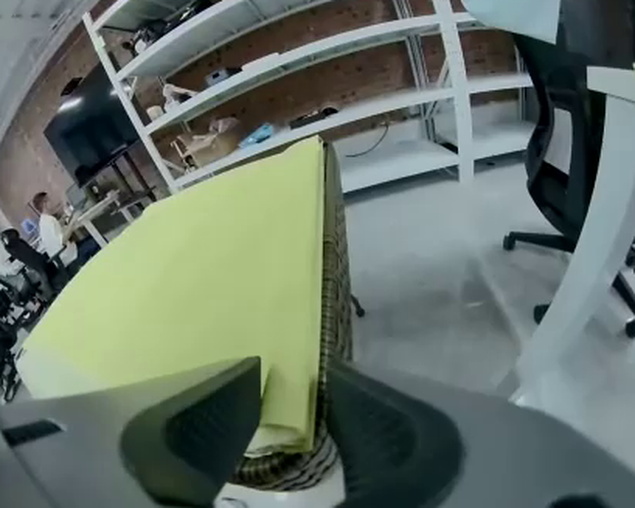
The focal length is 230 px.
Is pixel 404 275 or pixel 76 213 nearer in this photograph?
pixel 404 275

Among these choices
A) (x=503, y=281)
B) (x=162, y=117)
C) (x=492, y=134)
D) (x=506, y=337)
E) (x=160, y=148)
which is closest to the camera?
(x=506, y=337)

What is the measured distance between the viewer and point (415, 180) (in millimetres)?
1637

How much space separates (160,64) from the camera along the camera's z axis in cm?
114.7

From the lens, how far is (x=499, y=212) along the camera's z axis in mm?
1139

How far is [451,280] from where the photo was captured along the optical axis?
94.9 cm

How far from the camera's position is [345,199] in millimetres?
1729

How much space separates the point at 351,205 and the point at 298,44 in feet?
4.34

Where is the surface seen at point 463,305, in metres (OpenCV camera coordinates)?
(0.575, 0.201, 0.846)

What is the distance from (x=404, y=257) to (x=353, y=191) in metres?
0.83

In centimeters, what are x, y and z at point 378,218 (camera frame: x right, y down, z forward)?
(37.7, -22.0, 143.3)

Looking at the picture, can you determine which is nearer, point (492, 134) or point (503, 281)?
point (503, 281)

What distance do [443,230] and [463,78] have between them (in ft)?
2.92

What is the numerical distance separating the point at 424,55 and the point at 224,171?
198.2cm

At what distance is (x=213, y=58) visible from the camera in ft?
4.70

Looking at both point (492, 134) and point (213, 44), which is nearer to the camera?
point (213, 44)

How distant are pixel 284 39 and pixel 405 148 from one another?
49.52 inches

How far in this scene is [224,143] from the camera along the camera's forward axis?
4.576 feet

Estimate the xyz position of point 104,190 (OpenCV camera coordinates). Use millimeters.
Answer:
(-2408, -729, 2006)

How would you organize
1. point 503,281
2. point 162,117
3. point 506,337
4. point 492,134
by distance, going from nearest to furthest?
point 506,337 → point 503,281 → point 162,117 → point 492,134

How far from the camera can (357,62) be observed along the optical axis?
151.0cm

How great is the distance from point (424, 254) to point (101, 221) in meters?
3.49

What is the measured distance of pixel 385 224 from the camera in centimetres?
136.6
